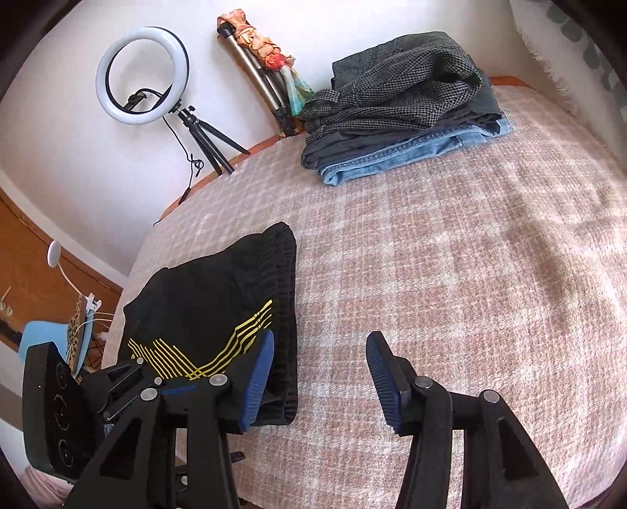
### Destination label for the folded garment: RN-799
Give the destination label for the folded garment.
RN-799

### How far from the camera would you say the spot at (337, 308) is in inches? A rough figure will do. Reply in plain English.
Maybe 8 in.

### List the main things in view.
Ring light, folded clothes, plaid bedspread, black garment, gripper

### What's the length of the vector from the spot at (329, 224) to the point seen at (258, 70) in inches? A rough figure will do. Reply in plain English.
It comes to 14 in.

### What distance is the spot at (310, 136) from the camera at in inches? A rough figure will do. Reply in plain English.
10 in from the camera.

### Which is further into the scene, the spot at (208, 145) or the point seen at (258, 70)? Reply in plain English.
The spot at (208, 145) lies farther out.

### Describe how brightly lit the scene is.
Bright and evenly lit

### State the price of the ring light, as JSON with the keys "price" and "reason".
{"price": null, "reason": "The photo doesn't show what the ring light cost, so I can't tell."}

